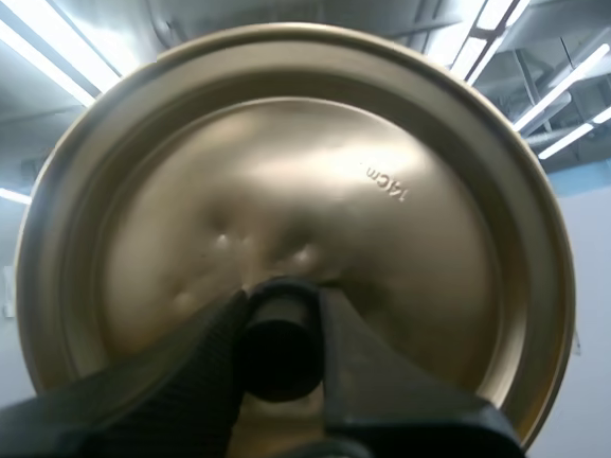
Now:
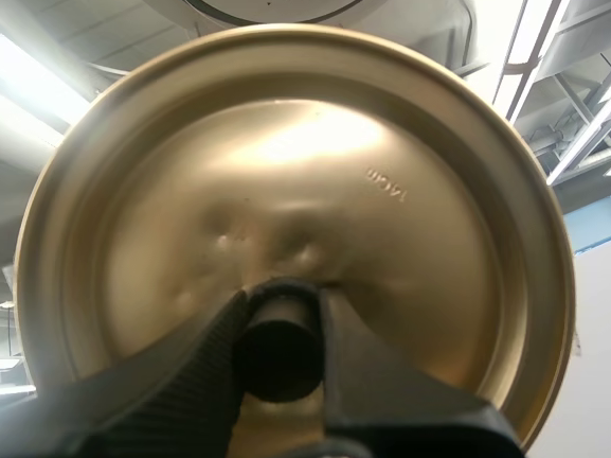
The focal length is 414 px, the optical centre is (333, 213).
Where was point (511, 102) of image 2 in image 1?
[471, 68]
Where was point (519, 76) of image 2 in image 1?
[483, 42]
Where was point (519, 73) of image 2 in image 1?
[484, 39]
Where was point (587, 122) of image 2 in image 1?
[533, 103]
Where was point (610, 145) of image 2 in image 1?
[547, 130]
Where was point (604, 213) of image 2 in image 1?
hidden
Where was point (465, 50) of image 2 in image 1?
[438, 2]
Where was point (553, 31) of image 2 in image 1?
[525, 2]
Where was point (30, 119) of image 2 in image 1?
out of view
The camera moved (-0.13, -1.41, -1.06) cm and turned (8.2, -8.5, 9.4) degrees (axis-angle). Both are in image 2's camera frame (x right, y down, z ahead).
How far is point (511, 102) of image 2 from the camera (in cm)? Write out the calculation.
Same point in image 1: (471, 68)
Lens distortion: small
With the camera's turn undone = (471, 68) rotated by (-8.2, 8.5, -9.4) degrees = (513, 100)
Shift in x = 513 − 511 = 2 px, too small to triangulate
Estimated depth ≈ 234.2 cm
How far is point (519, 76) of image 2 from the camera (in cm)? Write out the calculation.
Same point in image 1: (483, 42)
Lens distortion: small
With the camera's turn undone = (483, 42) rotated by (-8.2, 8.5, -9.4) degrees = (520, 73)
Shift in y = 73 − 76 = -3 px, too small to triangulate
Estimated depth ≈ 211.0 cm
